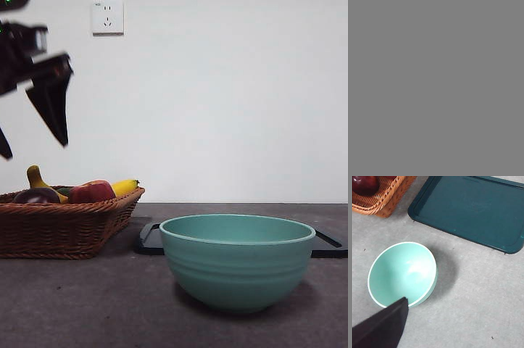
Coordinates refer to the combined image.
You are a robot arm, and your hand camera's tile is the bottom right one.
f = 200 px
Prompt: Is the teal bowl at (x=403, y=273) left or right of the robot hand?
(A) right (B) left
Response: (B)

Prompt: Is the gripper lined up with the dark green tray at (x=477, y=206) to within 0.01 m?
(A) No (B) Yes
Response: (A)

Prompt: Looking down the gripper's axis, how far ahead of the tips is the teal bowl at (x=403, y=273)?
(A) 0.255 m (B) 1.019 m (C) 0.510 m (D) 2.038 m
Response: (A)

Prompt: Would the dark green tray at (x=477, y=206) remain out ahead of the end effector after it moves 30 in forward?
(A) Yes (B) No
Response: (B)

